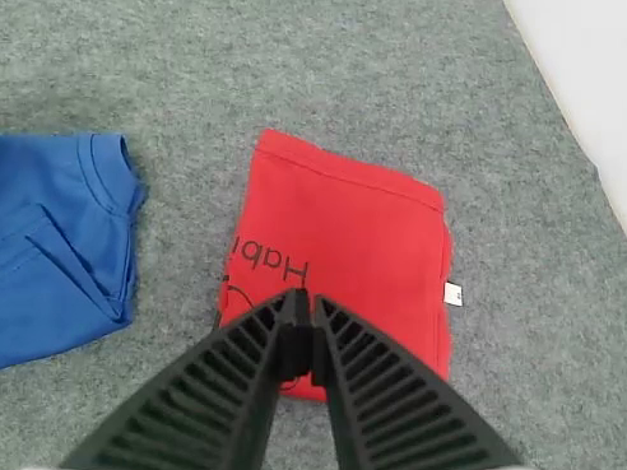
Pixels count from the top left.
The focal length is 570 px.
viewer distance to the point at x=115, y=19 (cm):
42.7
viewer distance to the point at x=404, y=260 (cm):
38.7
viewer distance to the point at x=181, y=170 (cm):
39.6
viewer distance to the point at x=519, y=228 (cm):
46.6
viewer distance to the point at x=488, y=315 (cm):
42.3
viewer distance to the point at x=256, y=282 (cm):
36.4
